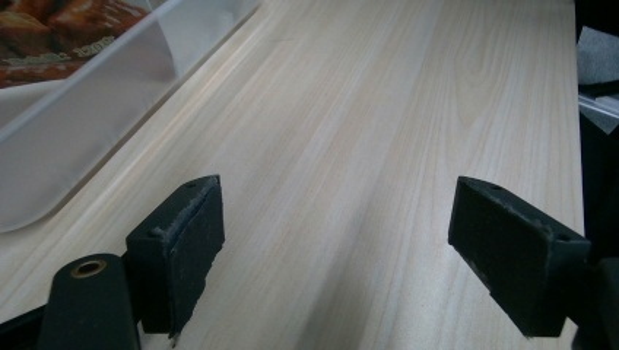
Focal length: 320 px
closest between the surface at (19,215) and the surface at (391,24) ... surface at (19,215)
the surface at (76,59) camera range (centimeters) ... 14.3
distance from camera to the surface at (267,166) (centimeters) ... 16.2
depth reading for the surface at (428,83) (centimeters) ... 20.5
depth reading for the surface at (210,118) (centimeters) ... 17.3
